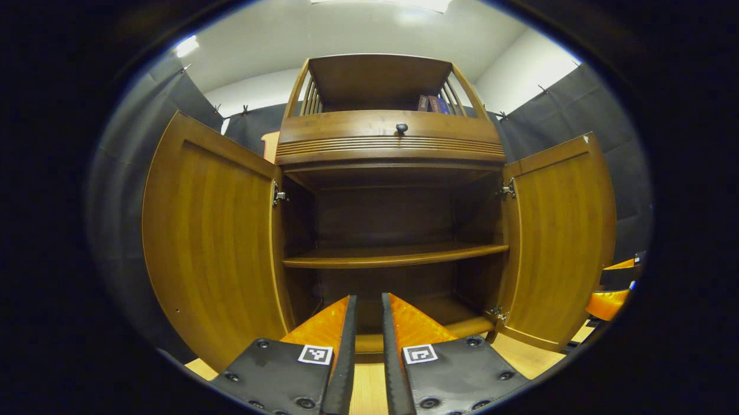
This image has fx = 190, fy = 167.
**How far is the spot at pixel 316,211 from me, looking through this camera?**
~0.687 m

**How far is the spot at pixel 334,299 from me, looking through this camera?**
~0.676 m

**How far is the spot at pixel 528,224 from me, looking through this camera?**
~0.295 m

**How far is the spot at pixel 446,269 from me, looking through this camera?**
~0.697 m

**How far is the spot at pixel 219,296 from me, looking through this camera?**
~0.157 m

